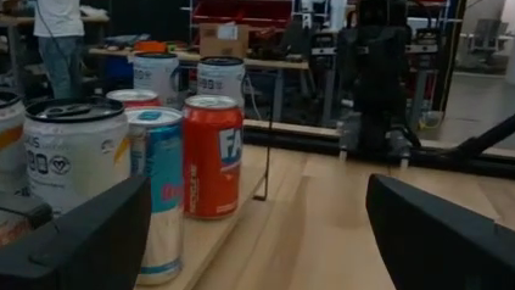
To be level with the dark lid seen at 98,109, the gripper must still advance 11.6 cm.
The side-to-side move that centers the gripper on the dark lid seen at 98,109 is 8.6 cm to the left.
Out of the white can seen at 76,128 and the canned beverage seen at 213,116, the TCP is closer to the white can.
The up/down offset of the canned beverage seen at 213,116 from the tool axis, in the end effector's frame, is 6.5 cm down.
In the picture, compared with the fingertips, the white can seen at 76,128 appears higher.
